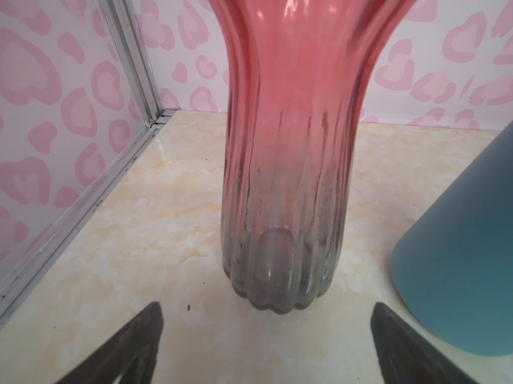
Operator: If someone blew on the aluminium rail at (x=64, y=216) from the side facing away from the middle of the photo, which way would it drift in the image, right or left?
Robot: right
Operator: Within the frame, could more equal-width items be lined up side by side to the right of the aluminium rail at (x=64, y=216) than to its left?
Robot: yes
